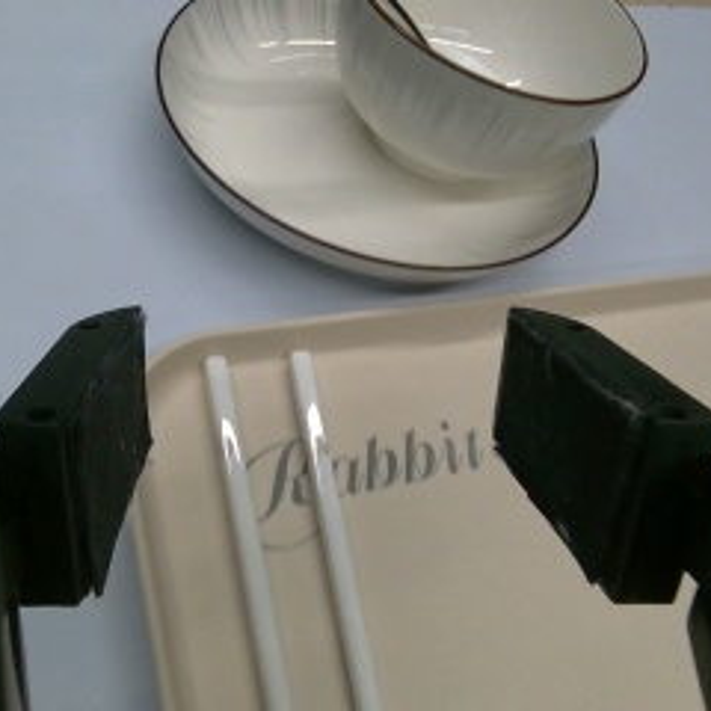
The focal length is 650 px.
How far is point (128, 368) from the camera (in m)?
0.09
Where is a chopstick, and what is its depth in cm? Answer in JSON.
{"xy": [336, 543], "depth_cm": 18.6}
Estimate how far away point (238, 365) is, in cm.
21.0
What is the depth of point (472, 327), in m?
0.23
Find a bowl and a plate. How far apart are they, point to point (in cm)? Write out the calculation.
Bowl: pixel (487, 81), depth ≈ 20.2 cm
Plate: pixel (288, 158), depth ≈ 26.5 cm
Gap in the image plane ≈ 6.2 cm
Depth gap = 26.5 - 20.2 = 6.3 cm
Straight-line distance = sqrt(gap in the image plane^2 + depth gap^2) = sqrt(6.2^2 + 6.3^2) = 8.8 cm
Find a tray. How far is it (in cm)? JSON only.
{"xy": [496, 635], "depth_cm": 18.2}
